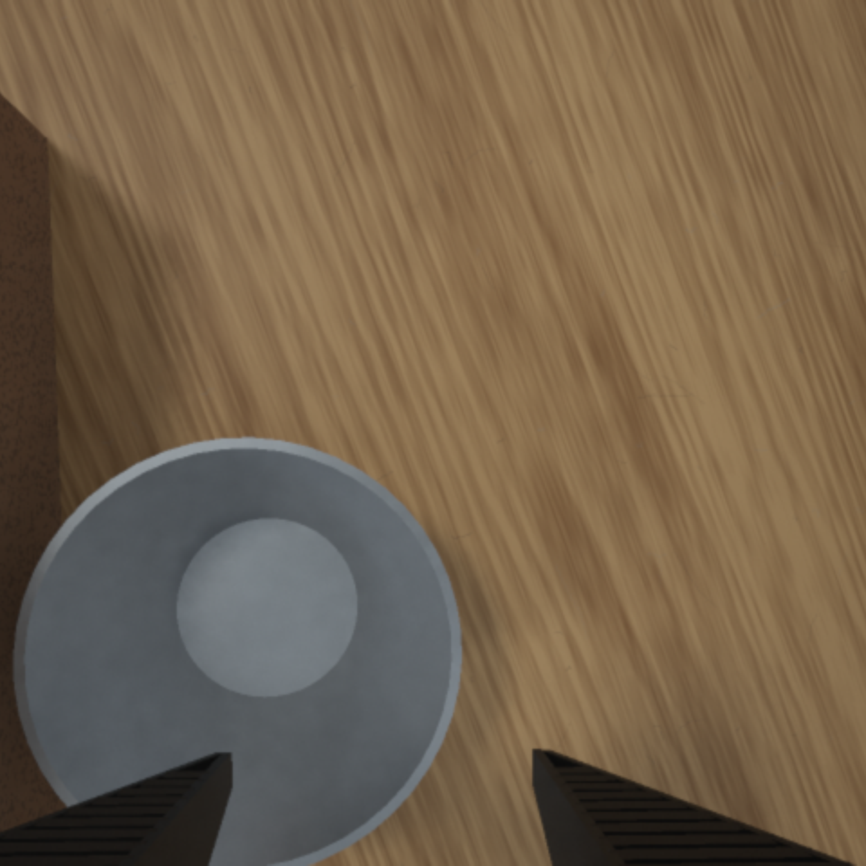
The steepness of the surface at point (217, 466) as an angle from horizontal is 65 deg.
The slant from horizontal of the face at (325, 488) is 64 deg.
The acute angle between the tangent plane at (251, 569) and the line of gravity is 90 deg.
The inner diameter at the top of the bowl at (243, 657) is 115mm.
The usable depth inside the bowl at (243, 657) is 52mm.
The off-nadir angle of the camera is 7 deg.
